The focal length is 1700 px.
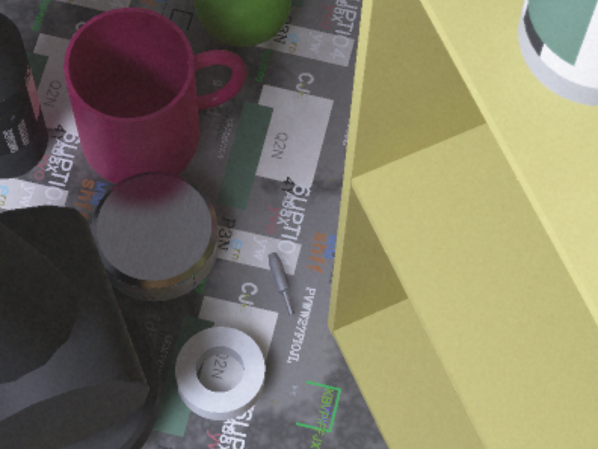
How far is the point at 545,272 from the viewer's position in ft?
2.96

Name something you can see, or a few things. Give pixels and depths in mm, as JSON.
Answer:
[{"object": "plug", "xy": [281, 280], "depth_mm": 1175}, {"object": "can", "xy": [156, 236], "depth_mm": 1158}]

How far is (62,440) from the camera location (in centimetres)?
104.9

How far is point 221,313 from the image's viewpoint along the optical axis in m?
1.18

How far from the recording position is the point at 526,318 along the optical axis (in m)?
0.89

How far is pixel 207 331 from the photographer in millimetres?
1150

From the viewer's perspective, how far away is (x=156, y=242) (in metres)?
1.16

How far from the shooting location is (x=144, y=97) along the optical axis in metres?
1.23
